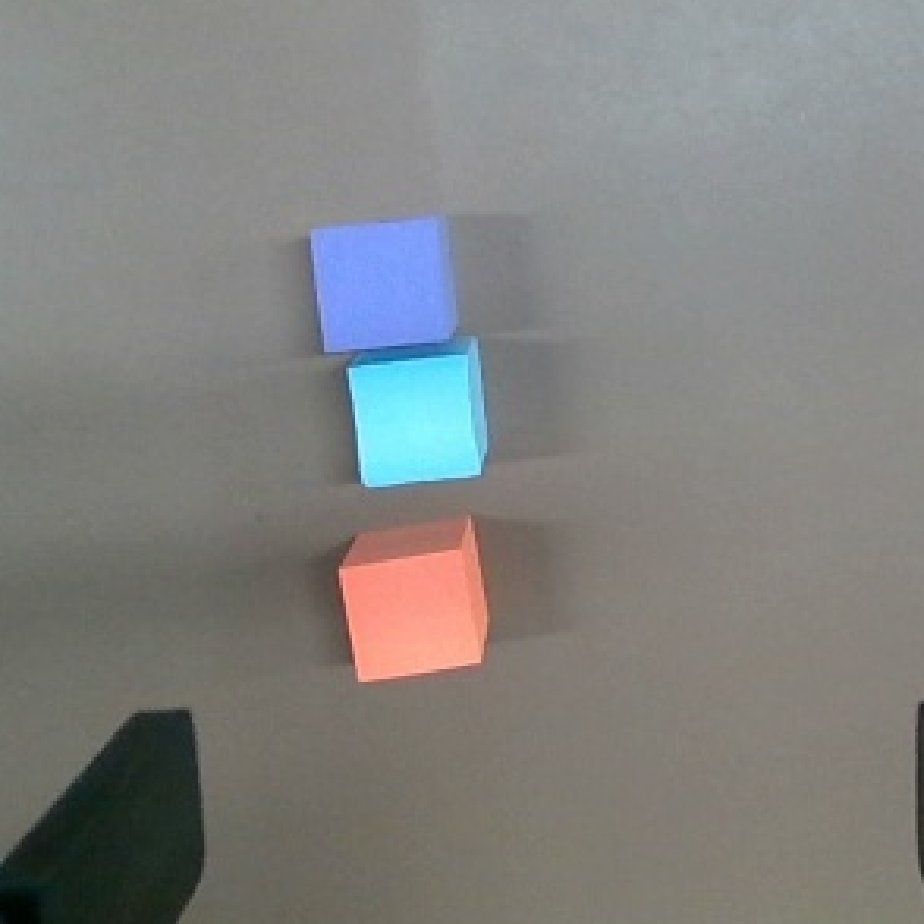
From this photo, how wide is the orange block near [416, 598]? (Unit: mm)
roughly 72 millimeters
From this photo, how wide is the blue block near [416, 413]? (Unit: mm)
roughly 65 millimeters
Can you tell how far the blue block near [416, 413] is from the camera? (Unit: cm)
Approximately 59.3 centimeters.
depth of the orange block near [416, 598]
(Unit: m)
Roughly 0.608 meters.
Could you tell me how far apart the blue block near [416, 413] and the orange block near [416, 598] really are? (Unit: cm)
Somewhere around 9.6 centimeters.
